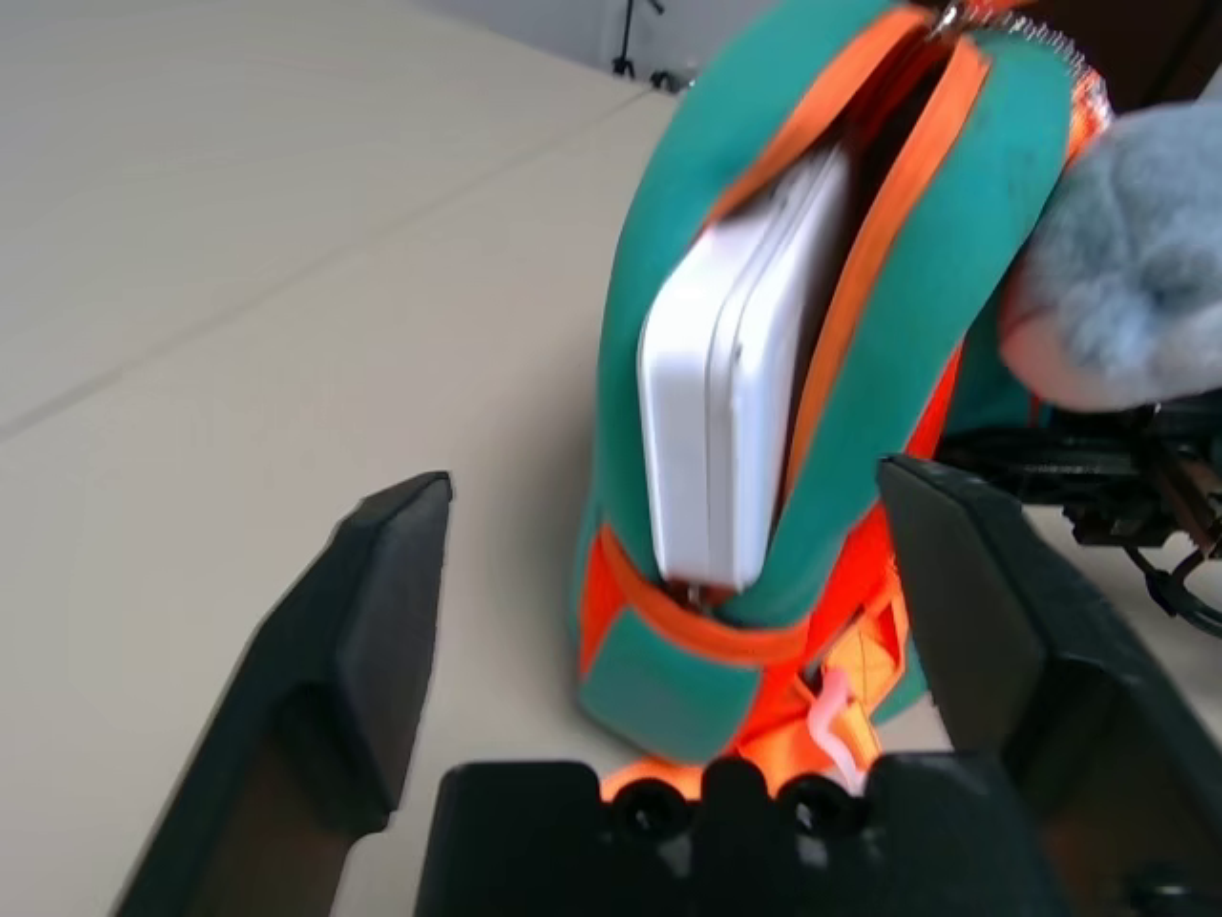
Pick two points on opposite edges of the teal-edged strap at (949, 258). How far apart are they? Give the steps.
Actual span ≈ 17.4 cm
Edge pixels: (784, 625), (1044, 50)
Apparent span = √((1044 - 784)² + (625 - 50)²) = 631 px
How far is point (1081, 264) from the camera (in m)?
0.189
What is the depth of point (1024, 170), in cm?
18.1
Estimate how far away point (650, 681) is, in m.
0.253
